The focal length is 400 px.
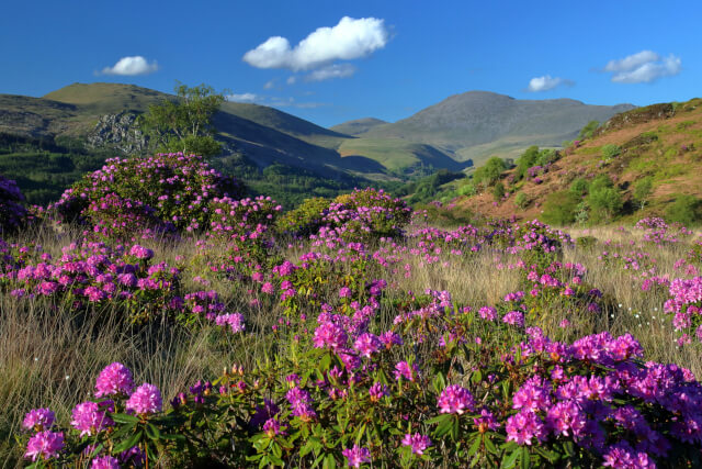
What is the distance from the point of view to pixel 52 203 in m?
9.05

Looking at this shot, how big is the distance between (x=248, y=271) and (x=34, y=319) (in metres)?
2.37

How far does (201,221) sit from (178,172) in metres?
1.87

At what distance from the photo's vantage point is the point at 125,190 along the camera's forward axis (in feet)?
32.7

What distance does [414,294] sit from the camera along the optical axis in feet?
13.8

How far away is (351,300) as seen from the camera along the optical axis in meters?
3.80

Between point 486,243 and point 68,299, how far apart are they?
7.33 m

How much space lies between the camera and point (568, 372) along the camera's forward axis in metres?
1.57

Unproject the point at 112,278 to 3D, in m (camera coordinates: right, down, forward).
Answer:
(-2.33, 0.43, 3.89)

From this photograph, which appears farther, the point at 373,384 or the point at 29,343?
the point at 29,343

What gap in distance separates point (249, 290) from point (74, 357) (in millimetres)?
1925

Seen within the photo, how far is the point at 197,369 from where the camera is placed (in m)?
2.95

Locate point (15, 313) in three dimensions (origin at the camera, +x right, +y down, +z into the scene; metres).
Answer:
(-2.75, 0.65, 3.27)

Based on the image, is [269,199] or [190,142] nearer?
[269,199]

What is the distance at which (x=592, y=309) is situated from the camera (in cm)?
401

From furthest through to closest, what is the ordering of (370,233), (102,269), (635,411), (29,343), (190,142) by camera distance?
1. (190,142)
2. (370,233)
3. (102,269)
4. (29,343)
5. (635,411)

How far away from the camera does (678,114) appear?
99.7 ft

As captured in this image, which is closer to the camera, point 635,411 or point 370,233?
point 635,411

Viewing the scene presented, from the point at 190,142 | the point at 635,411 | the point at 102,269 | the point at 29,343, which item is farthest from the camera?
the point at 190,142

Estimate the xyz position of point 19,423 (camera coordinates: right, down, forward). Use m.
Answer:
(-1.91, 1.09, 2.30)

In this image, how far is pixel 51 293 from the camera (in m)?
3.59

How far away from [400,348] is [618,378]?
131cm

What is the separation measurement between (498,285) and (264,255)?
125 inches
